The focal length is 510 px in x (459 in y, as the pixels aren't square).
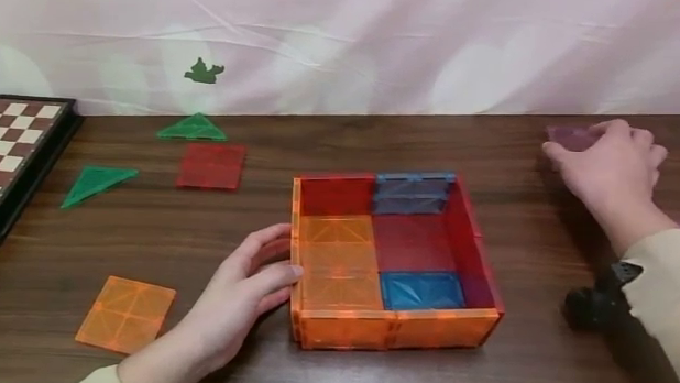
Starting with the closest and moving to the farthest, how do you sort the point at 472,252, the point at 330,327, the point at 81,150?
the point at 330,327 < the point at 472,252 < the point at 81,150

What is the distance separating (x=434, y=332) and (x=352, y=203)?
16.4 cm

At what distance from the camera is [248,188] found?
58.1 centimetres

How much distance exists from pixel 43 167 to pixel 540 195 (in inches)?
22.95

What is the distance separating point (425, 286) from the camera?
1.699ft

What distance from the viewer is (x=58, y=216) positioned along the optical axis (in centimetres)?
55.2

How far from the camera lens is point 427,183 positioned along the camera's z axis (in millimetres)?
524

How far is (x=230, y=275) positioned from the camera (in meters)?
0.415

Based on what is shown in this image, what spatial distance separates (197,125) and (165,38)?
0.460 feet

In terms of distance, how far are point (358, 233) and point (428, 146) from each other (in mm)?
169

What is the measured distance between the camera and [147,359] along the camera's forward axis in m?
0.367

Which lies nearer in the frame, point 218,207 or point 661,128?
point 218,207

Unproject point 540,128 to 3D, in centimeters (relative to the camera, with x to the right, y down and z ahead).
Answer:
(24.2, -8.8, 67.3)

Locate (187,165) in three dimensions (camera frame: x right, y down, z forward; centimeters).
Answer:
(-18.7, -3.4, 60.4)

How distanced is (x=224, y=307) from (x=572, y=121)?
51.2 centimetres

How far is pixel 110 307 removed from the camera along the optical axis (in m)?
0.478

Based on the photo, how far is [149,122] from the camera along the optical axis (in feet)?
2.159

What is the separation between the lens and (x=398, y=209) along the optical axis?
0.560 m

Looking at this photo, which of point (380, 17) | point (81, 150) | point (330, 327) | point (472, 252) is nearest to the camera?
point (330, 327)

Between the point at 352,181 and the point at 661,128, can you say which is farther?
the point at 661,128

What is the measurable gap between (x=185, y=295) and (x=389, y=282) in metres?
0.201

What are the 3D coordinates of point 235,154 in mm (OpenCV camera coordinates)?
(-130, -51, 622)

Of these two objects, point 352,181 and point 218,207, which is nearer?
point 352,181
